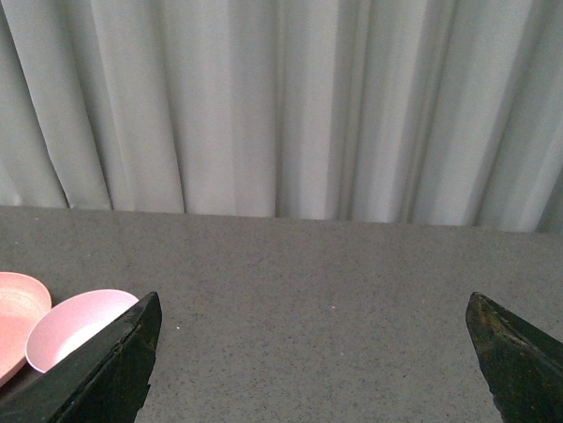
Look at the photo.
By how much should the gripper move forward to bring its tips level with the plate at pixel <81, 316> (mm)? 257
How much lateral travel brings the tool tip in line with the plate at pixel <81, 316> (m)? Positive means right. -0.249
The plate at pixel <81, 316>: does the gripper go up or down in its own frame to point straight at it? down
